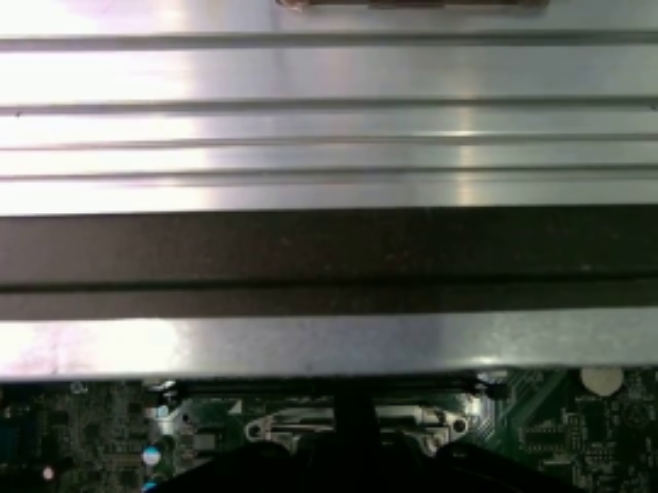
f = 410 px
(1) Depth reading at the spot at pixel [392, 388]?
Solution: The depth is 18.8 cm.
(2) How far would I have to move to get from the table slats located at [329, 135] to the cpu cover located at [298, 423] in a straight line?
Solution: They're about 14.9 cm apart.
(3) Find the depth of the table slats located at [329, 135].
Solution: About 22.3 cm.
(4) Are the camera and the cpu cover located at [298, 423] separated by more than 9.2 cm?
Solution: yes
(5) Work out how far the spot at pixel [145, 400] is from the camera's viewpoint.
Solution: 17.6 cm or so.
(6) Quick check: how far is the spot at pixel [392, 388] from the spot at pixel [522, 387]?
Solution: They're about 6.2 cm apart.
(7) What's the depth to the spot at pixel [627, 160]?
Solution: It's roughly 22.2 cm from the lens.
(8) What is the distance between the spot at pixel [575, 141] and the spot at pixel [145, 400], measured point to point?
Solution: That's roughly 25.7 cm.
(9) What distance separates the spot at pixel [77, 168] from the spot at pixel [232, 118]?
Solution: 9.0 cm
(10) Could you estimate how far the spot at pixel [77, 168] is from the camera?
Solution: 22.1 cm or so.
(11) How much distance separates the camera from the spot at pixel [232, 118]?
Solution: 22.4 cm.
